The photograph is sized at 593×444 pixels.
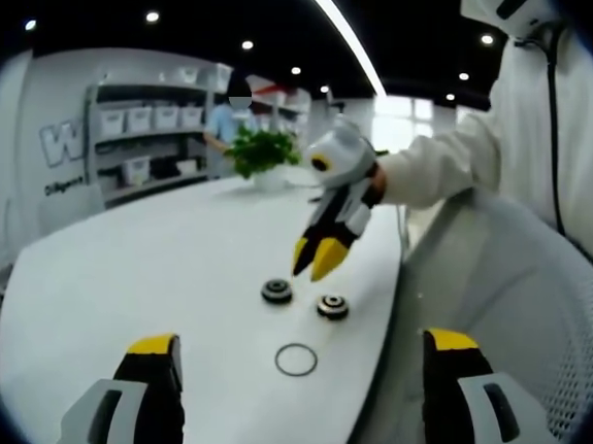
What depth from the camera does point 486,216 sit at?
0.208 m

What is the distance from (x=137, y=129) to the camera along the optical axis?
5.280 ft

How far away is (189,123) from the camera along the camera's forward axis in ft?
6.748

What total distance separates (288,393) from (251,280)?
0.663 feet

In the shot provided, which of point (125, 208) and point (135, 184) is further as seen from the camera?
point (135, 184)

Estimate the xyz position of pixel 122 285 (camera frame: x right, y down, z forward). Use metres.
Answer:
(-0.312, 0.109, 0.289)

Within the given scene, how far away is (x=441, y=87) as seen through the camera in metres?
3.082

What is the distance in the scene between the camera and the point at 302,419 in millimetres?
131

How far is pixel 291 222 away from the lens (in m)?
0.614

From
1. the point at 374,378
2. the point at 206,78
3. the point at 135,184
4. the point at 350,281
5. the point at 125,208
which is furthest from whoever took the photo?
the point at 206,78

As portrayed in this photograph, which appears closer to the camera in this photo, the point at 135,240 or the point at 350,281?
the point at 350,281

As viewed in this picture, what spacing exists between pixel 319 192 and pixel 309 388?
0.906m

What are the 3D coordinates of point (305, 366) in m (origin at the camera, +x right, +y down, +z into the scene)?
(0.009, 0.148, 0.190)

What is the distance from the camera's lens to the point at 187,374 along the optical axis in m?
0.164

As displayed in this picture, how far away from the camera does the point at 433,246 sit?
12.40 inches

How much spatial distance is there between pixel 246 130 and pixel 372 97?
5.011 meters

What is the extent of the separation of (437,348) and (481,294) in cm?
13.6
